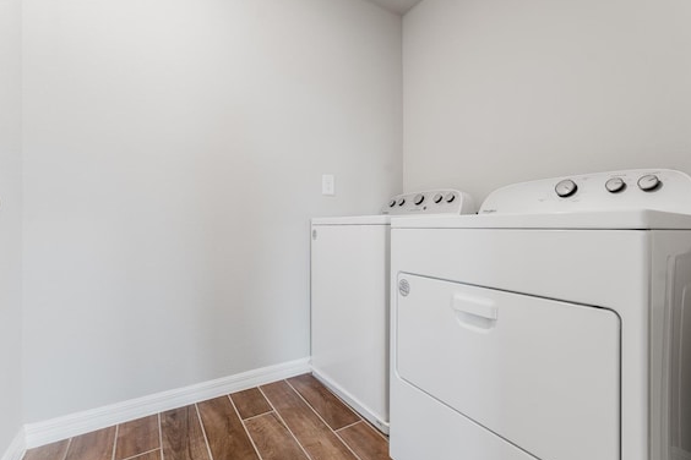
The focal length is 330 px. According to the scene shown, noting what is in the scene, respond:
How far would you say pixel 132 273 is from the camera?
135cm

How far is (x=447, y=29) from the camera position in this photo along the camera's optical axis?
1.73 metres

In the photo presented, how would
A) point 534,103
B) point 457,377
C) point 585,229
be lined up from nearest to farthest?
point 585,229
point 457,377
point 534,103

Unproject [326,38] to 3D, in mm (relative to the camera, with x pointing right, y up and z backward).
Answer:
(-100, 1061, -1777)

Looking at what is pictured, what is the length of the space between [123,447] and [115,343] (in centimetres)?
36

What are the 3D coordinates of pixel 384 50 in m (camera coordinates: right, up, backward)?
(0.24, 1.11, -1.98)

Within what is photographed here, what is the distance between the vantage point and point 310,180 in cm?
173

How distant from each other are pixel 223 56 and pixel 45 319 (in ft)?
4.09

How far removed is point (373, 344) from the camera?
4.16 feet

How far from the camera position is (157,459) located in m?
1.14

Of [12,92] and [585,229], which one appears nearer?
[585,229]

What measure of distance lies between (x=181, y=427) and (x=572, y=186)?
1.69 metres

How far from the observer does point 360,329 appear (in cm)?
134

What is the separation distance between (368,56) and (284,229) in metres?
1.15

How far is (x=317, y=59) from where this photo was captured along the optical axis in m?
1.75

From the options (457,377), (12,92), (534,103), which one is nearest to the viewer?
(457,377)

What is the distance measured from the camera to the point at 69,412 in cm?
127

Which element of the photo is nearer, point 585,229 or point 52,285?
point 585,229

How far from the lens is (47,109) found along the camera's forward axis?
47.4 inches

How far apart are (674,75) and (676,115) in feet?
0.41

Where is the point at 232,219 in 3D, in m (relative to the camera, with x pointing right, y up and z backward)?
(-0.51, 0.05, -1.53)

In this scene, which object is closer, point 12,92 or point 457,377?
point 457,377

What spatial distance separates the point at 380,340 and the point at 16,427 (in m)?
1.22
